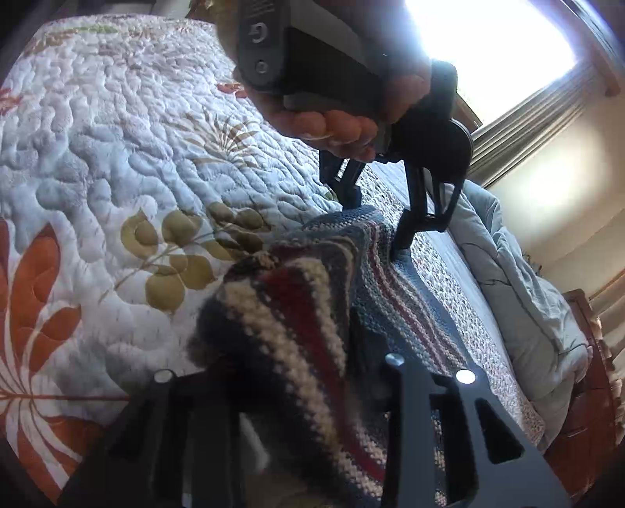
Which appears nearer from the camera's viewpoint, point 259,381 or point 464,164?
point 259,381

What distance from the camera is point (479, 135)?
1.134 m

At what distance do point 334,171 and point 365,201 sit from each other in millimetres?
166

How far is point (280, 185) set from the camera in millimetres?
204

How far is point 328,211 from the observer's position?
0.238m

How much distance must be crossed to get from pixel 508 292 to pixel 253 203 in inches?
29.56

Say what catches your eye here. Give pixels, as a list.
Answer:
- sweater (296, 312)
- bright window (488, 47)

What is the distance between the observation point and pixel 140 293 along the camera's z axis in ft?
0.287

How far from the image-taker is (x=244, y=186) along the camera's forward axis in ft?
0.559

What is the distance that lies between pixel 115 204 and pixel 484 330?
2.138 ft

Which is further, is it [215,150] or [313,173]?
[313,173]

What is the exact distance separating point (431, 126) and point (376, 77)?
0.155 feet

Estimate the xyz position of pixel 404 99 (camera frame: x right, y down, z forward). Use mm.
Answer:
(44, -76, 93)

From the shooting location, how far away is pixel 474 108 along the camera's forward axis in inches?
47.10

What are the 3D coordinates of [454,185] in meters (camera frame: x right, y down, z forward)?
(0.085, -0.043, 0.123)

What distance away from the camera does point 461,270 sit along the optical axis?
0.545m

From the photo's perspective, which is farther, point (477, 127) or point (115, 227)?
point (477, 127)

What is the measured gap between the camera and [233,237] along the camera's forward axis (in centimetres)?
14.0
